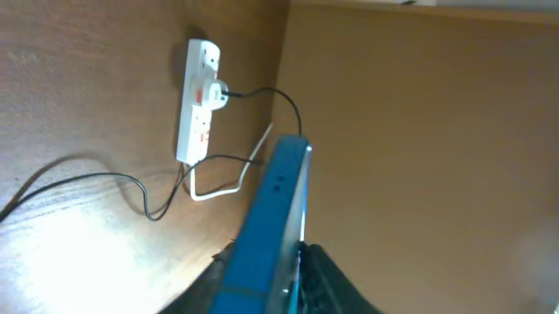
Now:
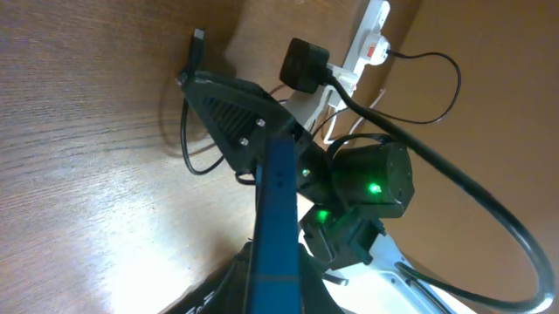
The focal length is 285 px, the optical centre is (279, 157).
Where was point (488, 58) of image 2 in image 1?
[355, 79]
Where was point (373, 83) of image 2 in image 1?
[250, 122]
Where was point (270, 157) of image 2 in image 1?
moved
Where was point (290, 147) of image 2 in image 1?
moved
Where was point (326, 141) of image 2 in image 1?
[198, 198]
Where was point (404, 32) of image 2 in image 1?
[274, 67]
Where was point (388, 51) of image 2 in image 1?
[224, 92]
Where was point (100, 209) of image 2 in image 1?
out of view
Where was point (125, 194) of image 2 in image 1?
out of view
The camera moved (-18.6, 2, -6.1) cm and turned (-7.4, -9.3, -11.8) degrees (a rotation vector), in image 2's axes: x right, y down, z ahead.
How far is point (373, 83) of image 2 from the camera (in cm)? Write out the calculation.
Same point in image 1: (250, 122)
Lens distortion: small
Corrected for the turn = (250, 122) rotated by (7.4, 9.3, 11.8) degrees = (308, 84)
Disparity in x = 308 - 373 = -65 px
Pixels from centre = 308 - 279 = 29 px
Depth = (focal length * move right - pixels from centre * move ahead) / disparity = (285 * (-18.6) - 29 * (-6.1)) / (-65) = (-5301 - (-176.9)) / (-65) = -5124.1 / (-65) = 78.8 cm
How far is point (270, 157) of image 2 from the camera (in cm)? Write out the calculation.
Same point in image 1: it moved, so can't triangulate
Depth by eye: about 10.8 cm
